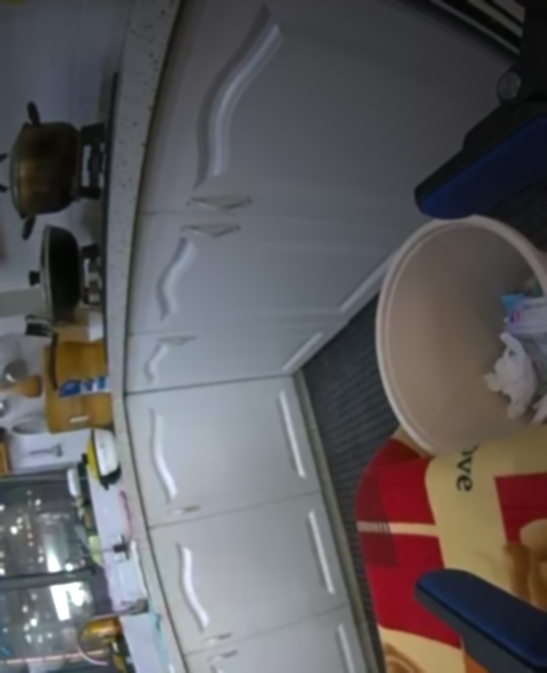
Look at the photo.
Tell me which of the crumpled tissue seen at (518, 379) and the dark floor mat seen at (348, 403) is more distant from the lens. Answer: the dark floor mat
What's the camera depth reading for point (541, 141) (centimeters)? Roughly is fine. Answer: around 7 cm
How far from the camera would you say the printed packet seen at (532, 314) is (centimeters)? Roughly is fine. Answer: around 44 cm
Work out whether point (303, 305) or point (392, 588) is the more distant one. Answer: point (303, 305)
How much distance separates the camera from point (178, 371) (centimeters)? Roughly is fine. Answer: around 134 cm
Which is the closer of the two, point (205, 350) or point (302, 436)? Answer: point (205, 350)
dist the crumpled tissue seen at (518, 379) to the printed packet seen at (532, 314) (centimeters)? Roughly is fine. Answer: around 10 cm
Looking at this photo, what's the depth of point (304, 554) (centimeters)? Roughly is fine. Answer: around 137 cm
